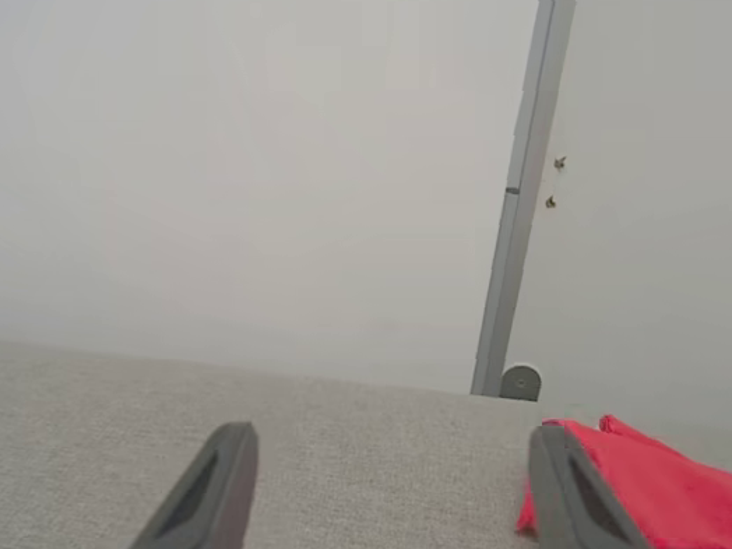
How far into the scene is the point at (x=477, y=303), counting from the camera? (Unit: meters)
0.671 meters.

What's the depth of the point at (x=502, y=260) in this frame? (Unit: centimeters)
That's 65.9 centimeters.

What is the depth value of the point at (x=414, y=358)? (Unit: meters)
Somewhere near 0.696 meters.

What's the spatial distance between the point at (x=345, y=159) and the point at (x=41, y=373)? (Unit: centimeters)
My estimate is 31.7 centimeters.

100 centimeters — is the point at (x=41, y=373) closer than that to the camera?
Yes

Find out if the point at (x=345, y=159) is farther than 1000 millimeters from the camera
No

